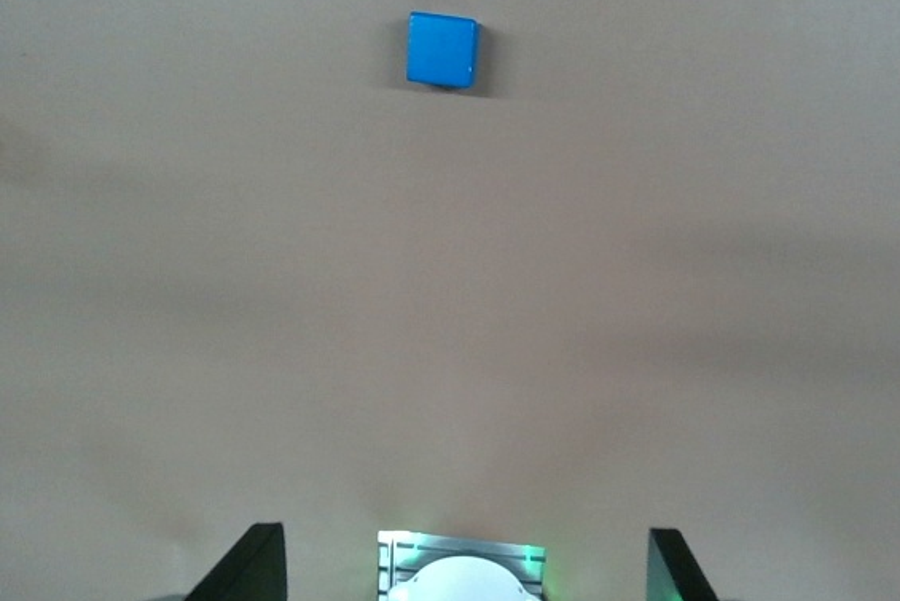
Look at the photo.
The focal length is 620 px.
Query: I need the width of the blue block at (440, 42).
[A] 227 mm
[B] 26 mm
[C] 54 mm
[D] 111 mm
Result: C
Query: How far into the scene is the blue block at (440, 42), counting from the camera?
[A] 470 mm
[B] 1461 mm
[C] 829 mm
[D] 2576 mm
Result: A
